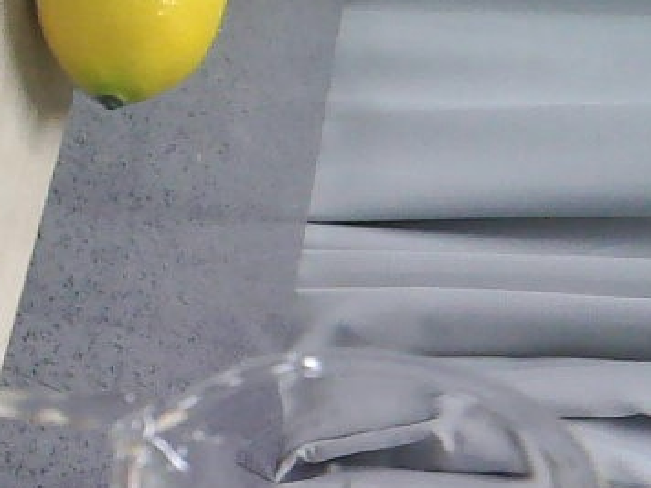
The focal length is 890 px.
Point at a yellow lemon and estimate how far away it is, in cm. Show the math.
Pixel: (128, 21)
Opposite edges: (42, 32), (218, 32)
Span in the image = 218 − 42 = 176 px
True span ≈ 5.9 cm
Distance = focal length × true span / span in the image = 890 × 5.9 / 176 = 29.8 cm
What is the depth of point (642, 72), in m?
0.678
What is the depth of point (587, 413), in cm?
59.0
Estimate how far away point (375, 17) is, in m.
0.732
